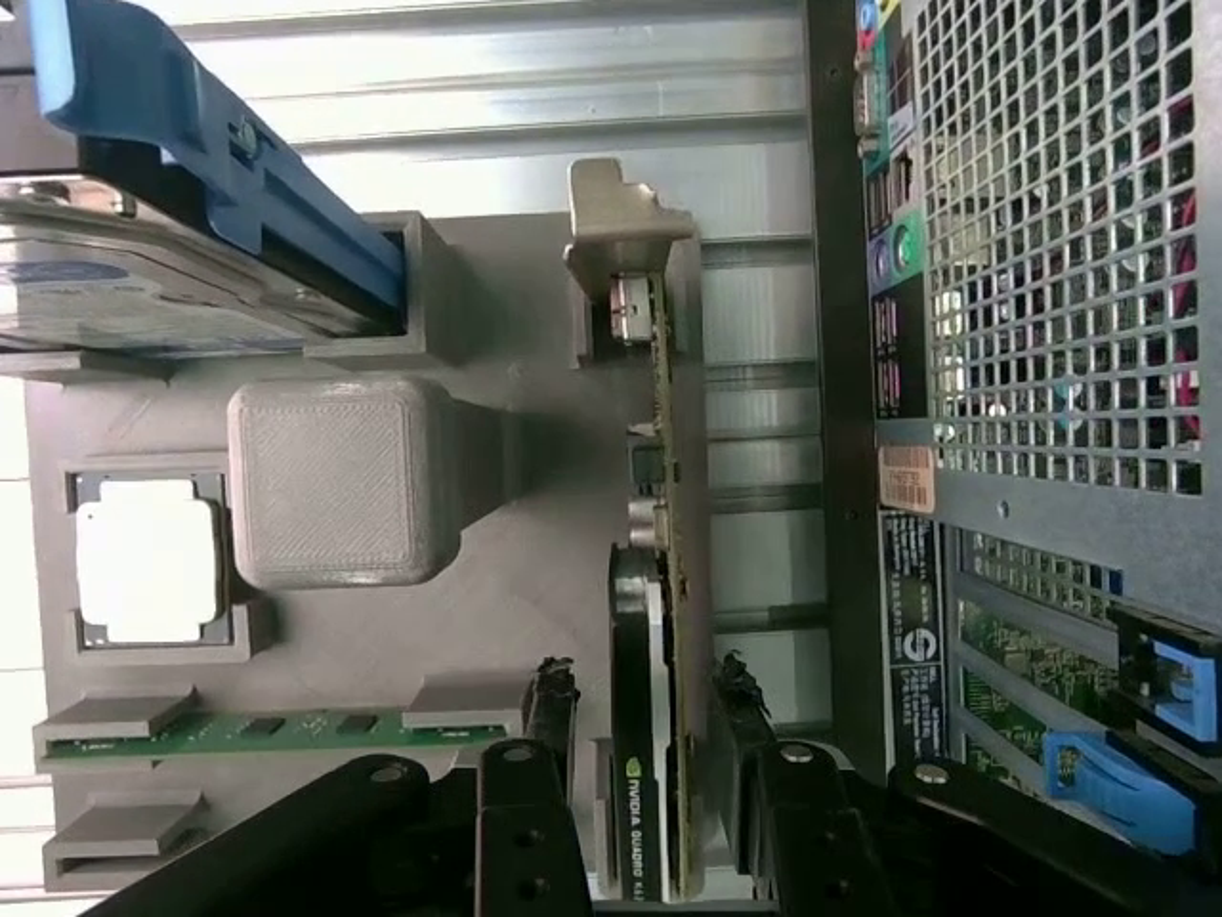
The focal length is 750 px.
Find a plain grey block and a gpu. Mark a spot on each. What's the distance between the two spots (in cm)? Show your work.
Plain grey block: pixel (340, 478), depth ≈ 9.9 cm
Gpu: pixel (640, 726), depth ≈ 16.7 cm
Gap across the image ≈ 7.0 cm
Depth gap = 16.7 - 9.9 = 6.8 cm
Distance = √(gap across the image² + depth gap²) = √(7.0² + 6.8²) = 9.8 cm
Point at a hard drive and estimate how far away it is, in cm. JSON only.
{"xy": [134, 287], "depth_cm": 13.8}
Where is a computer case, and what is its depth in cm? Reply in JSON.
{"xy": [1032, 249], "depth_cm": 14.2}
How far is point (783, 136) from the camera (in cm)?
24.0
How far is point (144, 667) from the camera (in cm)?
23.9
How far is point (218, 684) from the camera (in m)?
0.242
